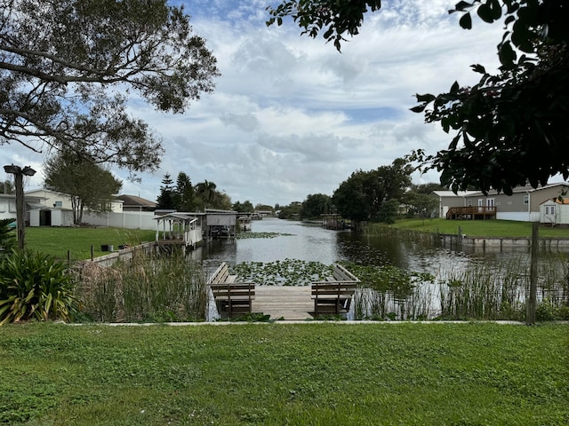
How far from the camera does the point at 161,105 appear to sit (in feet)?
37.9

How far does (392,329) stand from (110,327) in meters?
4.34

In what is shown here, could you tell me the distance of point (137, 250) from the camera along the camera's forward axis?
10555mm

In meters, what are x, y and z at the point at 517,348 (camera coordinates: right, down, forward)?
(3.00, 1.74, 5.28)

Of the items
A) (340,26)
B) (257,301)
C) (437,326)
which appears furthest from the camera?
(257,301)

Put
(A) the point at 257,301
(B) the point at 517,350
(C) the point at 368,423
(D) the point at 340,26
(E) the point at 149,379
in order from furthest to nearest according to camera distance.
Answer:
1. (A) the point at 257,301
2. (B) the point at 517,350
3. (E) the point at 149,379
4. (C) the point at 368,423
5. (D) the point at 340,26

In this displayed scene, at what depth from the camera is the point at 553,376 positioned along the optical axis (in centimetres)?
427

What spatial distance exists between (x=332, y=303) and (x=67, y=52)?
8.83 metres

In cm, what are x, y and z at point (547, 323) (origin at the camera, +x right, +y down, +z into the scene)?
(436, 184, 682)

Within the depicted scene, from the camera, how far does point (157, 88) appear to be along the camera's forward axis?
37.1ft

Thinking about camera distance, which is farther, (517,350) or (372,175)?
(372,175)

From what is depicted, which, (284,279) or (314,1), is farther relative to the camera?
(284,279)

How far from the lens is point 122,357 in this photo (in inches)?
192

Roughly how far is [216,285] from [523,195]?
4578 centimetres

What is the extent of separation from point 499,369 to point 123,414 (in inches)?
151

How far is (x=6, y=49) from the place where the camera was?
8.90 m

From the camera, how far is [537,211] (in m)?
42.9

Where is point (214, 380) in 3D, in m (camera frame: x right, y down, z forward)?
(-0.71, 1.70, 4.16)

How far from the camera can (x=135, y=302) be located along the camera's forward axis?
8367 mm

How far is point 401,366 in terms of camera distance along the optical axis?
457 cm

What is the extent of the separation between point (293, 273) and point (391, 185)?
54.3 metres

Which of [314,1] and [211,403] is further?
[211,403]

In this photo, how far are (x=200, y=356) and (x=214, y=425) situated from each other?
174 centimetres
